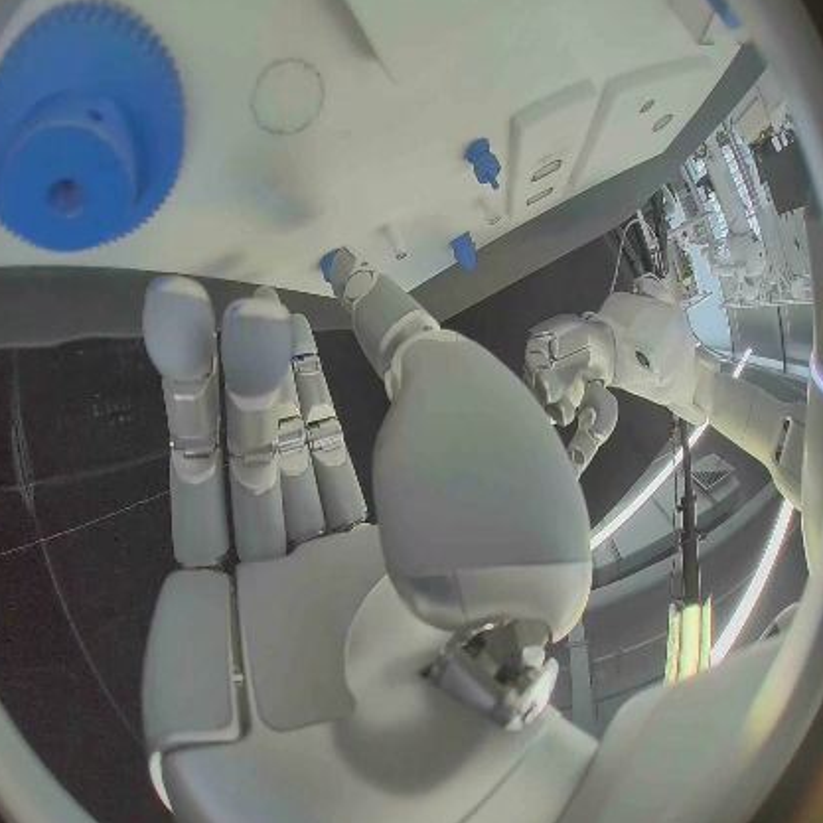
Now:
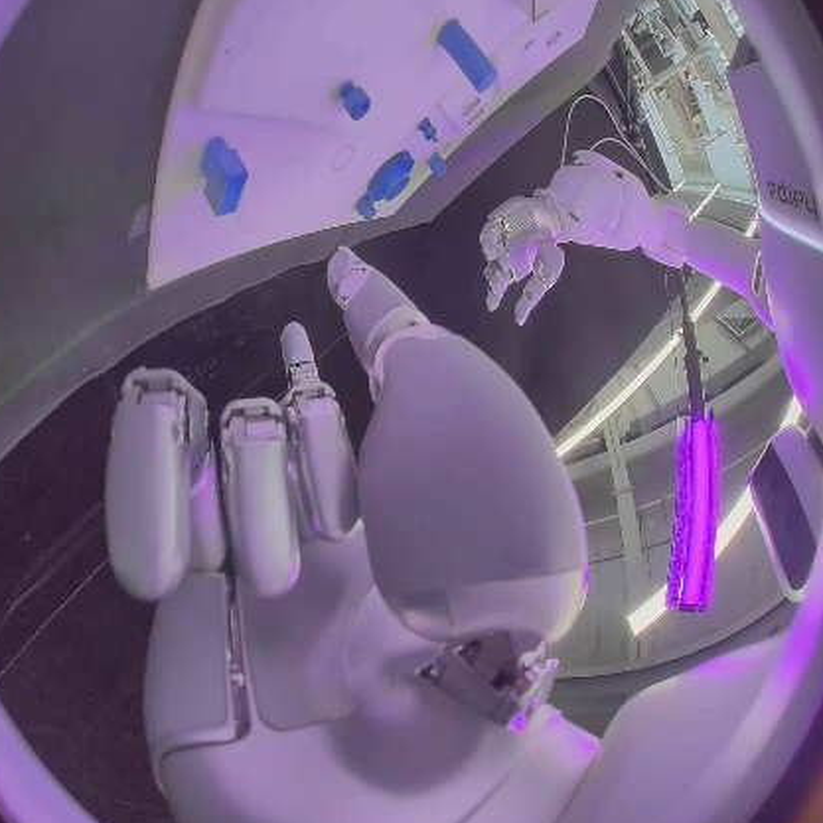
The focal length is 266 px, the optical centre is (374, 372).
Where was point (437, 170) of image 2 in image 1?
[463, 261]
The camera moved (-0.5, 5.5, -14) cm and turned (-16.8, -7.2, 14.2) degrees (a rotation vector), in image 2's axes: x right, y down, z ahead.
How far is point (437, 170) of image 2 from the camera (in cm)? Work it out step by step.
Same point in image 1: (463, 261)
Lens distortion: too large to triangulate
Estimated depth ≈ 31.6 cm
